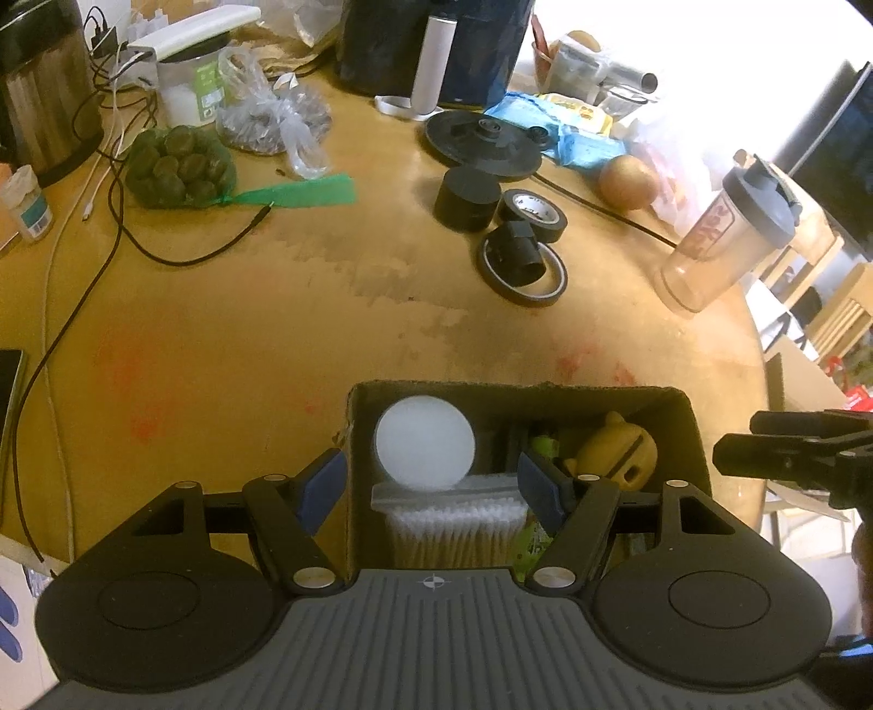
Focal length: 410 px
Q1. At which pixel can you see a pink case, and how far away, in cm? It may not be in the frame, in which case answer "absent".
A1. absent

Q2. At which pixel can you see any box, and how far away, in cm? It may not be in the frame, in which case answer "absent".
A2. 524,395, 22.1 centimeters

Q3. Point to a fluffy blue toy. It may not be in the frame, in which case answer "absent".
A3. absent

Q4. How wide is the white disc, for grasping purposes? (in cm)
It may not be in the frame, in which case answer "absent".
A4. Approximately 4.9 centimeters

